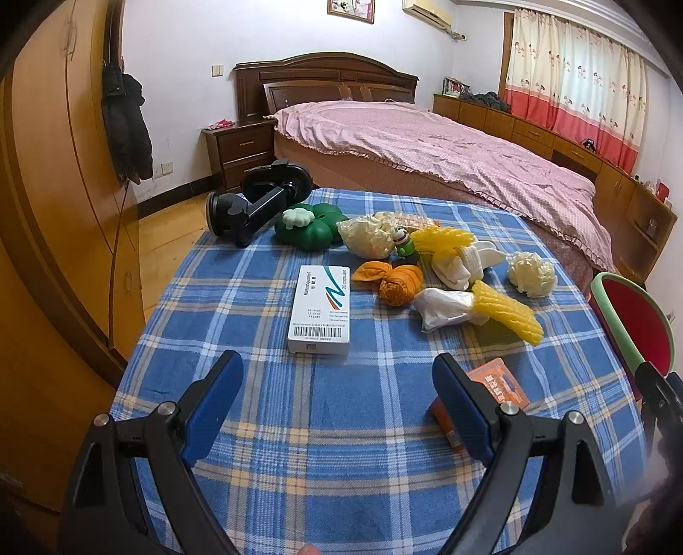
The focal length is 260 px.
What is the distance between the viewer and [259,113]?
5.457 feet

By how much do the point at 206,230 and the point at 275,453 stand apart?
1.051 ft

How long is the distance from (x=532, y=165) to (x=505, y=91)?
2188 mm

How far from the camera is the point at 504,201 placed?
2.350ft

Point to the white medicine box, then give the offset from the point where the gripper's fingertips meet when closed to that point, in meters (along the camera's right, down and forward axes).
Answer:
(320, 307), offset (-0.015, -0.013, 0.093)

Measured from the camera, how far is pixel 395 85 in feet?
7.270

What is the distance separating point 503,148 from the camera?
1.330 metres

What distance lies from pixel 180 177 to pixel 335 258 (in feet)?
6.283

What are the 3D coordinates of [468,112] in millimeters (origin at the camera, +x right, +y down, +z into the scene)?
(1624, -2116, 2462)

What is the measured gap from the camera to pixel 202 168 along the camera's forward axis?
1686mm

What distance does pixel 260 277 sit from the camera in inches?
10.95

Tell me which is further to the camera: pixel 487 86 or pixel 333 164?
pixel 487 86

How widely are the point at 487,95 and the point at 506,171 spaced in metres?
2.400

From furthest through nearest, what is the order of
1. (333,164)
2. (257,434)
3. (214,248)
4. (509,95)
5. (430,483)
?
(509,95) > (333,164) > (214,248) > (257,434) > (430,483)

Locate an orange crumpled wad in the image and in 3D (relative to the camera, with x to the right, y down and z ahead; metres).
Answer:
(395, 280), at (0.053, -0.002, 0.240)

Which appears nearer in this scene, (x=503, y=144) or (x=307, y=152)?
(x=307, y=152)

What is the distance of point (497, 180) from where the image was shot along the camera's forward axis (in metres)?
0.763

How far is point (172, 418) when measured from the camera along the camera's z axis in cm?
6.3

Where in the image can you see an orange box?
(497,389)

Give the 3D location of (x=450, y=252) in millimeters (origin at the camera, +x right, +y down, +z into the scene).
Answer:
(123, -33, 271)

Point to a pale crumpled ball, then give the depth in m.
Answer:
(532, 273), 0.240 m
